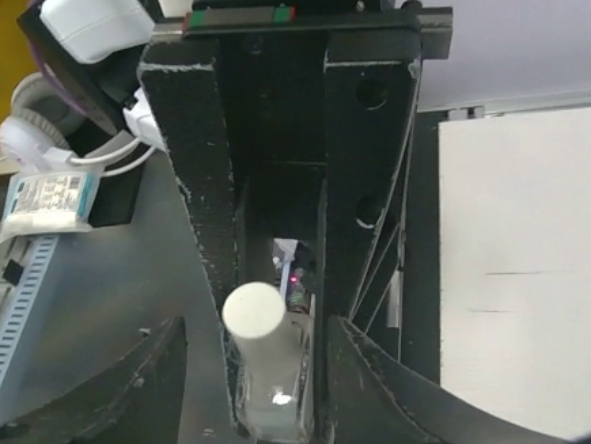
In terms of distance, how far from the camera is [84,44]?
0.395 meters

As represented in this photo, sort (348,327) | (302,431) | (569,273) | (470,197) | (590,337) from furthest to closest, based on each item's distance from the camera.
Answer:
(470,197), (569,273), (590,337), (302,431), (348,327)

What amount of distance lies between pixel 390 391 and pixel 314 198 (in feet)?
0.319

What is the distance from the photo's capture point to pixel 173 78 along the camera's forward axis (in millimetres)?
136

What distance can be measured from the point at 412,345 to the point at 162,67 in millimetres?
427

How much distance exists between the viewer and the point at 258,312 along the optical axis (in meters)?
0.129

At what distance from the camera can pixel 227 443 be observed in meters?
0.484

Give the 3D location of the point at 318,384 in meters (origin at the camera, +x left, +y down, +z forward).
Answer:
(-0.007, 0.051, 0.163)

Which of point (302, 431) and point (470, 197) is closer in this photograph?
point (302, 431)

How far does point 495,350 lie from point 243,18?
429 mm

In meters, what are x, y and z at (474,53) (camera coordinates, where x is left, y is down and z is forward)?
(-0.207, -0.195, 0.648)

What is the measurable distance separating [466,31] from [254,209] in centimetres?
54.3

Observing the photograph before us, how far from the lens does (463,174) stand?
1.989ft

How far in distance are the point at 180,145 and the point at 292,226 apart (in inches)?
2.11

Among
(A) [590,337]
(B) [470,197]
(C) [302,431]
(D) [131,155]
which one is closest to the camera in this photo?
(C) [302,431]

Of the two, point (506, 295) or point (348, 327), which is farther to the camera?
point (506, 295)

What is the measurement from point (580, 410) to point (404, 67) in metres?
0.420

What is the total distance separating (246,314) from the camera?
0.423 ft

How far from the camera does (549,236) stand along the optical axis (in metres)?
0.535

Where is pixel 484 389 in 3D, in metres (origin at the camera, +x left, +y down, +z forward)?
(-0.166, 0.147, 0.465)

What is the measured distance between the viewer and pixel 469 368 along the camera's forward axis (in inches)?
18.84

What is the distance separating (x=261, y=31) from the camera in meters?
0.137

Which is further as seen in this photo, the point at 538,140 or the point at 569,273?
the point at 538,140
